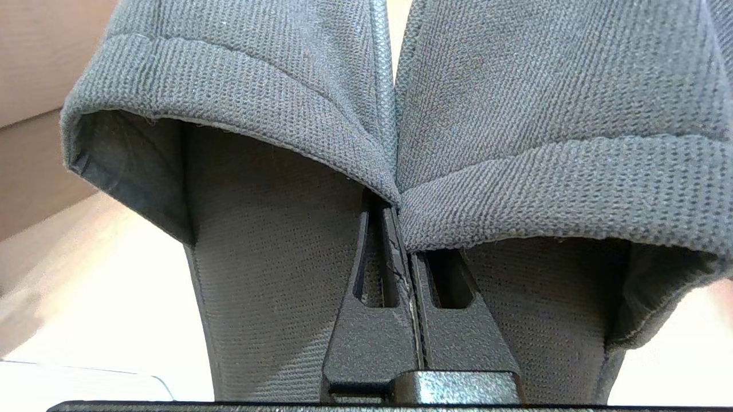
The spot at <172, 386>: more than 30 cm from the lens or not? True or false?
true
how much further back is the spot at <131, 274> compared to the spot at <186, 388>
(in cm)
approx. 13.2 cm
Ranking the spot at <100, 371> and the spot at <3, 238> by distance from the camera, which comes out farther?
the spot at <3, 238>
How far back from the lens is the spot at <167, 317>? (in cm)
approx. 75.0 cm
Can you tell how far the spot at <21, 273> is from the camera? (in cm)
approx. 76.6 cm
Length of the straight line joining the spot at <172, 386> and the spot at <186, 388>? (in cm)
approx. 2.6 cm
